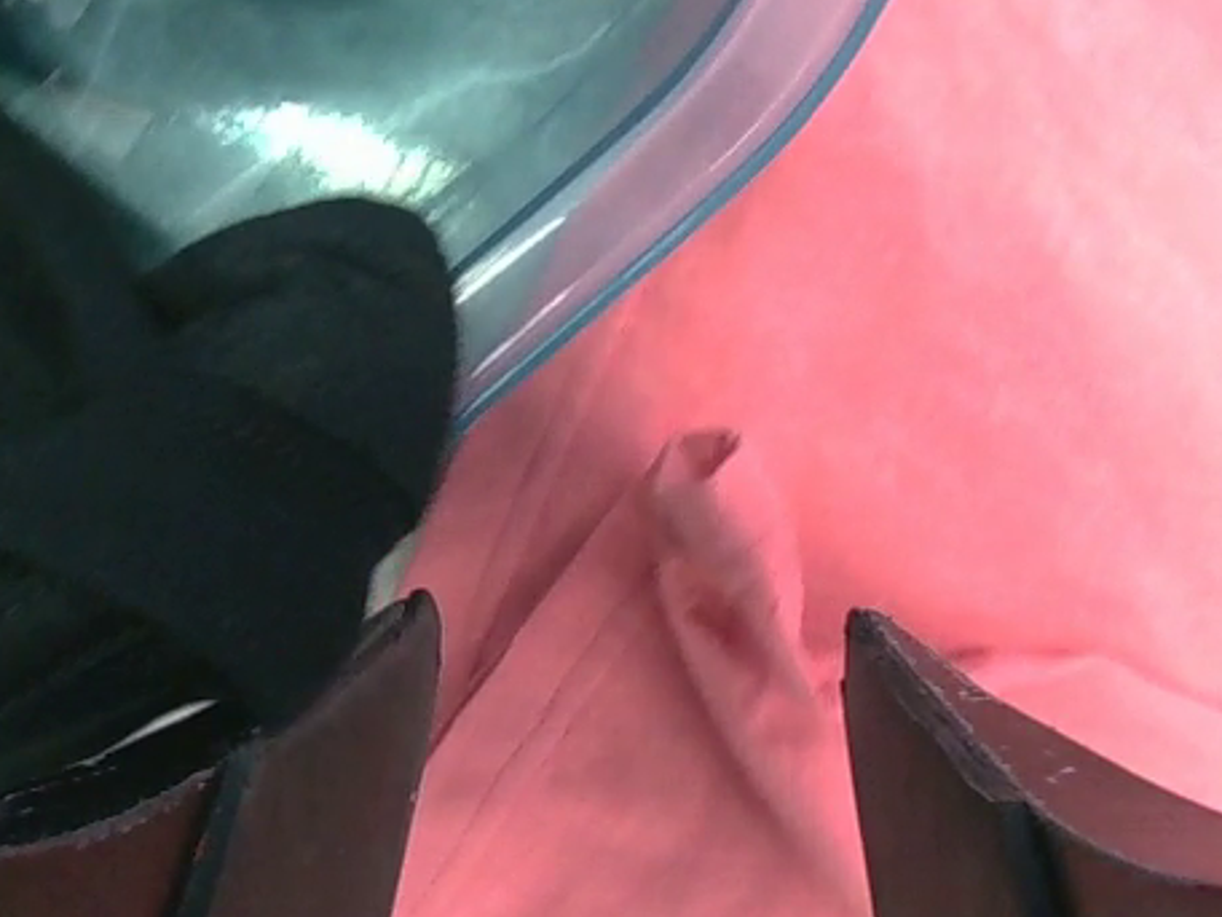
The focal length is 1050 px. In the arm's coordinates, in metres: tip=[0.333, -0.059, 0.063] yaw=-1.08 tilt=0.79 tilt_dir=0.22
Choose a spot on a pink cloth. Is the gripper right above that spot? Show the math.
Pink cloth: pixel (1108, 357)
Spot straight below the gripper: (578, 564)
Gap right in the picture ≈ 0.110 m
Gap up in the picture ≈ 0.041 m
Picture right, in the arm's axes = (cos(yaw), sin(yaw)) = (cos(-1.08), sin(-1.08)) = (0.471, -0.882)
Picture up, in the arm's axes = (-sin(yaw), cos(yaw)) = (0.882, 0.471)
Move = gap right · picture right + gap up · picture up = 0.110 · (0.471, -0.882) + 0.041 · (0.882, 0.471) = (0.088, -0.078) m
Goal = tip + move = (0.333, -0.059) + (0.088, -0.078) = (0.421, -0.137) m
Distance to move = √(0.088² + (-0.078)²) = 0.118 m
Lined up (within 0.02 m)? 0.118 ≥ 0.02, so no
